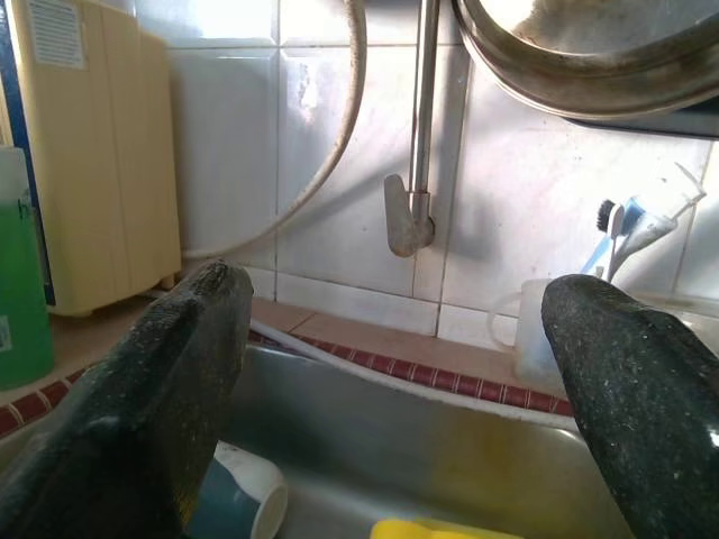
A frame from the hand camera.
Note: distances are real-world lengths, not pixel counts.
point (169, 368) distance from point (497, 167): 386 millimetres.
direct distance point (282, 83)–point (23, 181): 252 millimetres.
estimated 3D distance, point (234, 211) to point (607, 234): 379 millimetres.
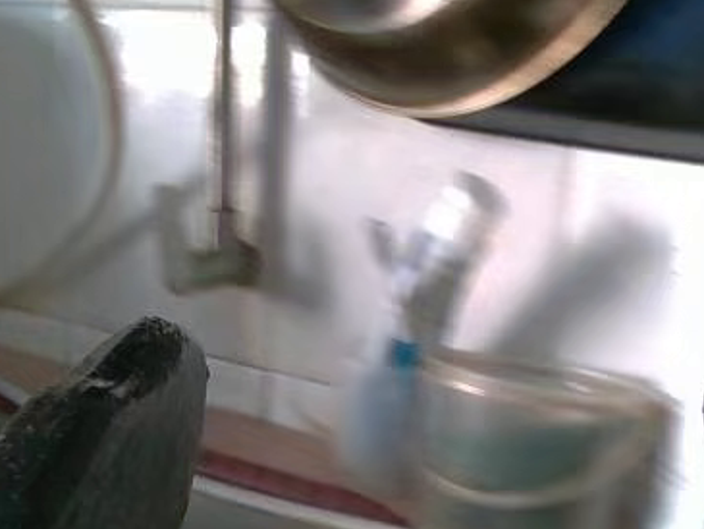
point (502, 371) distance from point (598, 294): 77 millimetres.
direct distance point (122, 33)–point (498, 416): 391 millimetres.
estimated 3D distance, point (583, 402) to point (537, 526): 61 millimetres.
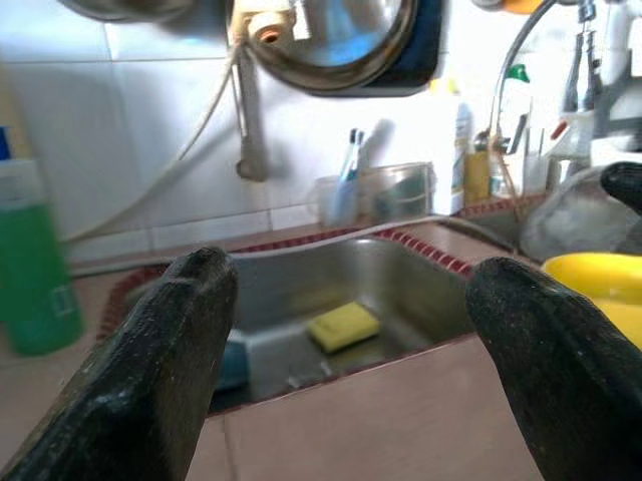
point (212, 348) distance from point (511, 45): 870 millimetres.
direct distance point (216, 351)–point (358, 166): 654 millimetres.
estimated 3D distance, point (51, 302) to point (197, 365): 362 millimetres.
